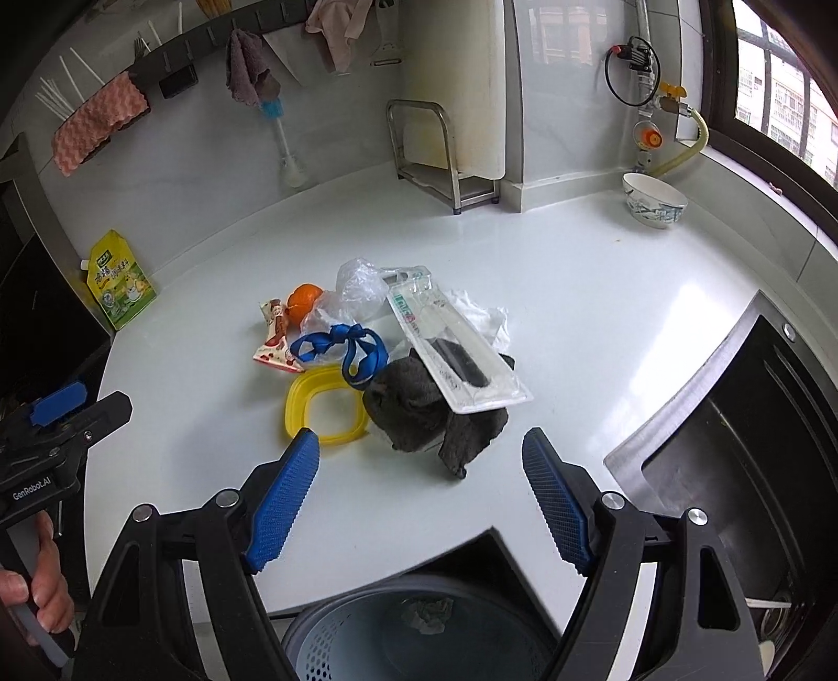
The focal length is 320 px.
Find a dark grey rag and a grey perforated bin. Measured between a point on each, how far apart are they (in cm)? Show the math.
Dark grey rag: at (403, 401), depth ~ 21.3 cm
Grey perforated bin: at (458, 632), depth ~ 26.6 cm
Gap in the image plane ~ 29.0 cm
Depth gap = 26.6 - 21.3 = 5.3 cm
Straight-line distance = sqrt(gap in the image plane**2 + depth gap**2) = sqrt(29.0**2 + 5.3**2) = 29.5 cm
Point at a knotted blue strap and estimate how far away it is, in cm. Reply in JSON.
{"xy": [353, 334], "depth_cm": 26.9}
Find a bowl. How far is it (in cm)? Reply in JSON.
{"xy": [655, 204], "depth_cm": 33.5}
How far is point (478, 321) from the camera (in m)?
0.293
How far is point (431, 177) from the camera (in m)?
0.481
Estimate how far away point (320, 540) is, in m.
0.197
